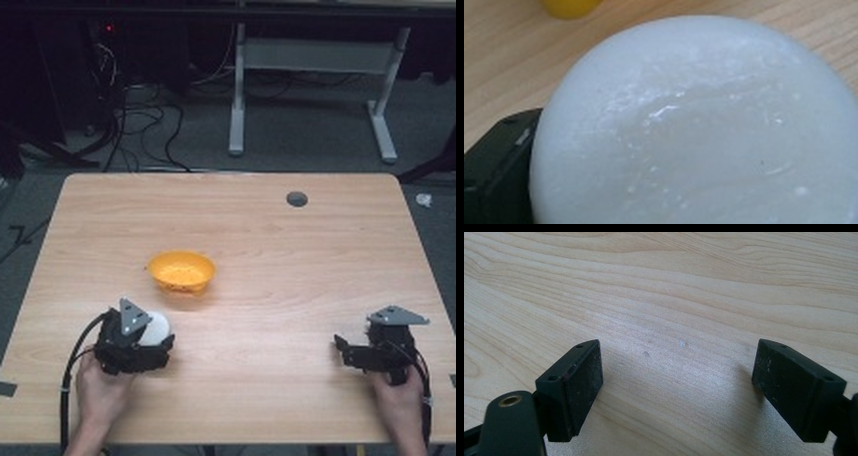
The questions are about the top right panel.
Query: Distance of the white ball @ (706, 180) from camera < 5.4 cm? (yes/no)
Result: No
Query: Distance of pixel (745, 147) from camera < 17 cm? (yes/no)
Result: Yes
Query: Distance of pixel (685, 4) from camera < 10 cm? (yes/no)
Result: No
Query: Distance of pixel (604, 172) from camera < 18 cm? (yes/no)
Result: Yes
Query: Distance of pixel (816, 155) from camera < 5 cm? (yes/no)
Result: No
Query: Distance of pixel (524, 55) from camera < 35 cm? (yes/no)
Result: Yes
